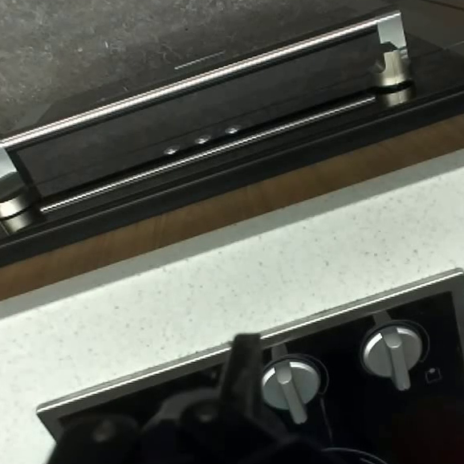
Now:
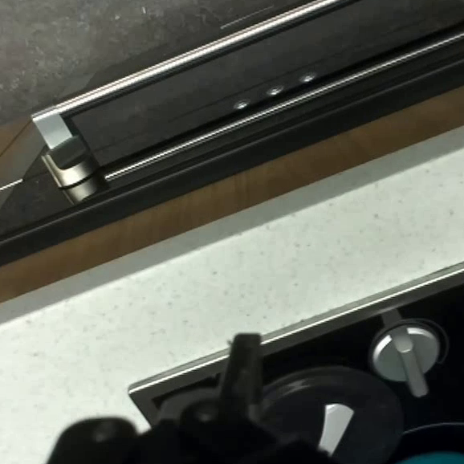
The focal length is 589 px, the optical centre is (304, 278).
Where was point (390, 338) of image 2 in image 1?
[274, 370]
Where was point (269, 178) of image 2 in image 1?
[183, 222]
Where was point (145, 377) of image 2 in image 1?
[53, 398]
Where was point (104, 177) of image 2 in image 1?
[40, 210]
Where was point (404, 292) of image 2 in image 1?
[289, 330]
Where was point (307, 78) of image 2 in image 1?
[232, 130]
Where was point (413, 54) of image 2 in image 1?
[325, 116]
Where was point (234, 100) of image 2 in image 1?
[168, 145]
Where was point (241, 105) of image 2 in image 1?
[171, 150]
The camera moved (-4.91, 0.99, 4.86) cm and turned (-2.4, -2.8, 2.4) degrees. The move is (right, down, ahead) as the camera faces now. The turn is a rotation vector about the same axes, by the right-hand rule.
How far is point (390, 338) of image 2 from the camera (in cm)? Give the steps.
Same point in image 1: (274, 370)
Lens distortion: small
Without the rotation = (274, 370) rotated by (2.4, 2.8, -2.4) degrees = (306, 345)
Disparity in x = 306 - 390 = -84 px
Pixels from centre = 306 - 304 = 2 px
Depth = (focal length * move right - pixels from centre * move ahead) / disparity = (589 * (-4.91) - 2 * 4.86) / (-84) = (-2891.99 - 9.72) / (-84) = -2901.71 / (-84) = 34.5 cm
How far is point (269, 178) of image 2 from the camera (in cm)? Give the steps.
Same point in image 1: (183, 222)
Lens distortion: small
Without the rotation = (183, 222) rotated by (2.4, 2.8, -2.4) degrees = (209, 202)
Disparity in x = 209 - 269 = -60 px
Pixels from centre = 209 - 304 = -95 px
Depth = (focal length * move right - pixels from centre * move ahead) / disparity = (589 * (-4.91) - (-95) * 4.86) / (-60) = (-2891.99 - (-461.7)) / (-60) = -2430.29 / (-60) = 40.5 cm
